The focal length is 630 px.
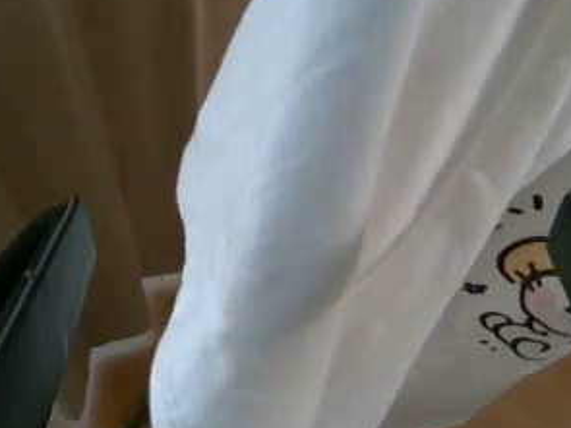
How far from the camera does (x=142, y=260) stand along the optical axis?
3.952 ft

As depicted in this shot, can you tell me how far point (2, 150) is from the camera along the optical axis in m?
0.72

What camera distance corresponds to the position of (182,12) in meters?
0.76

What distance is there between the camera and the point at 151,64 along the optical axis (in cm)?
81.9

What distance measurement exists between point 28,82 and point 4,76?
0.077 feet

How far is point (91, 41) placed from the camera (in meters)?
0.77

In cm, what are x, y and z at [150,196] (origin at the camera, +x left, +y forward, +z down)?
(22.9, 105.8, -2.9)

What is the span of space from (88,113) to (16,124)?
4.09 inches

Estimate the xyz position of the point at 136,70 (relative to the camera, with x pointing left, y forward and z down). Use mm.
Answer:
(194, 821, -185)

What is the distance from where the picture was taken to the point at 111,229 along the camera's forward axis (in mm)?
950

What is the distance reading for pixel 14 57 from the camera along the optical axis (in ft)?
2.07

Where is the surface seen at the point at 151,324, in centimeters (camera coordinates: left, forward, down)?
(26.6, 123.7, 21.8)

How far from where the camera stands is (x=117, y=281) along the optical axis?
1.05m

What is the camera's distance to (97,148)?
85.3 cm
